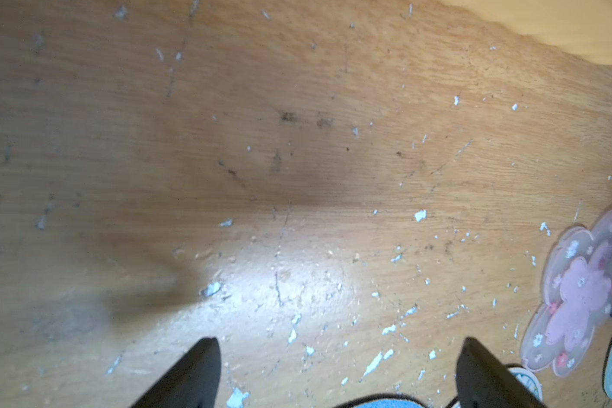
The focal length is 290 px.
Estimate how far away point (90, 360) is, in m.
0.098
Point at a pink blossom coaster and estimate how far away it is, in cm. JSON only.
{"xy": [585, 274], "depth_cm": 25.5}
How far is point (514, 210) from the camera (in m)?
0.187
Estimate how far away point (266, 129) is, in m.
0.107
